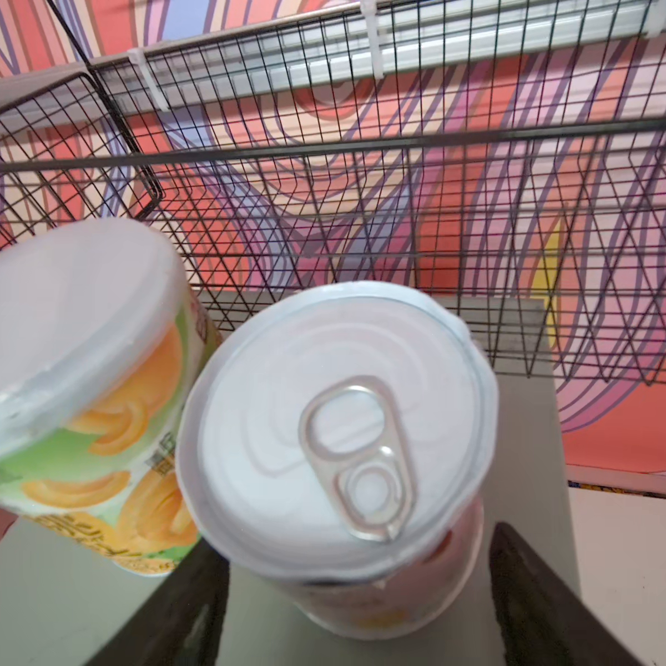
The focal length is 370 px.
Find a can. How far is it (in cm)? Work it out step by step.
Pixel: (338, 435)
Opposite edges: (180, 433), (484, 476)
Span in pixels = sqrt((484 - 180)^2 + (476 - 433)^2) = 307 px
True span ≈ 6.8 cm
Depth = focal length * true span / span in pixels = 370 * 6.8 / 307 = 8.2 cm
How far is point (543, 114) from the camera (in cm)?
24.8
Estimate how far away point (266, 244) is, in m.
0.368
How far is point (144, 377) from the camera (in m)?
0.088
